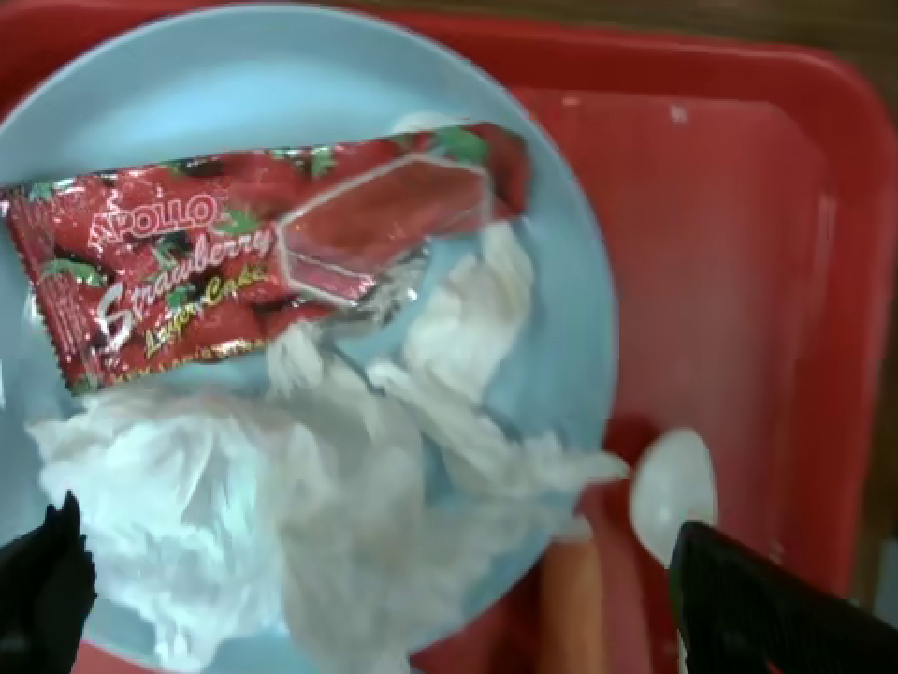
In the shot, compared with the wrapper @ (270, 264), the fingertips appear lower.
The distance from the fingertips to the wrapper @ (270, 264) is 10.0 cm.
